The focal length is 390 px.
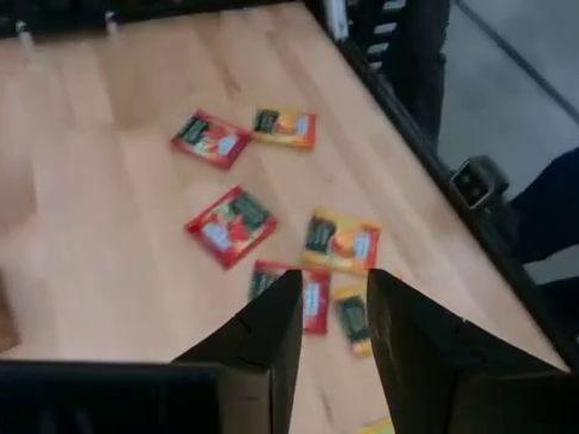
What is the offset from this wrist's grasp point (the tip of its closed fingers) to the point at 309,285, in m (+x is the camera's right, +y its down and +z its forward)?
(0.009, 0.046, 0.270)

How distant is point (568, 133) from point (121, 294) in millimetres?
2143

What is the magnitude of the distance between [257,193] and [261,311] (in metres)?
0.357

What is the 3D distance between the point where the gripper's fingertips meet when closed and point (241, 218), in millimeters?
304

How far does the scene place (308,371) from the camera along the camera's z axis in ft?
1.113

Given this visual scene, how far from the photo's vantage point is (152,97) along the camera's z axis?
48.5 centimetres

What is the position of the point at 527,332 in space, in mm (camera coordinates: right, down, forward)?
(240, 116, 389)

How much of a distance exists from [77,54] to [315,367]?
0.484 metres

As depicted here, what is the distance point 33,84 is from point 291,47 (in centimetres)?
34.2

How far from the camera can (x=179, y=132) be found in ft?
1.507

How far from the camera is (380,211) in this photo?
0.441 metres

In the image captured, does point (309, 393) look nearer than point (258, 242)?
Yes

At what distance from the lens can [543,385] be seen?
4.2 cm

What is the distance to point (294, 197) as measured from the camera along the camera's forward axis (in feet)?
1.428

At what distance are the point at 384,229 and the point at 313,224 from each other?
8.0 centimetres

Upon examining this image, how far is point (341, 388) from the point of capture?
1.100ft

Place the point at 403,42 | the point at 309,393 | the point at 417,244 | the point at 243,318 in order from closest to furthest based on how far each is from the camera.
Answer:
the point at 243,318
the point at 309,393
the point at 417,244
the point at 403,42

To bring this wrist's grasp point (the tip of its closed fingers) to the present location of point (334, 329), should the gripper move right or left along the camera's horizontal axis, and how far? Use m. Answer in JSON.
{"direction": "right", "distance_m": 0.032}

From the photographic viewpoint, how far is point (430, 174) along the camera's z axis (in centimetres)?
47.9

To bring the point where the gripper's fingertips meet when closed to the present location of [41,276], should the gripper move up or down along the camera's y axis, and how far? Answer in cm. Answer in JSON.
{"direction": "down", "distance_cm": 3.4}

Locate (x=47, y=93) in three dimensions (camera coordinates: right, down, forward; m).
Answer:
(-0.290, -0.148, 0.465)

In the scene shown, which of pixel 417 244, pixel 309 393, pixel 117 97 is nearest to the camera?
pixel 309 393

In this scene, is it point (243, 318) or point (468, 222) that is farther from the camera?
point (468, 222)

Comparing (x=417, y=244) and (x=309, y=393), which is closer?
(x=309, y=393)

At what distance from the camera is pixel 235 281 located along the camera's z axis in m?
0.374

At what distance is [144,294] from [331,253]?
7.24 inches

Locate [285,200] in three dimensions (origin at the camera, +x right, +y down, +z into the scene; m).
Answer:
(-0.005, -0.018, 0.432)
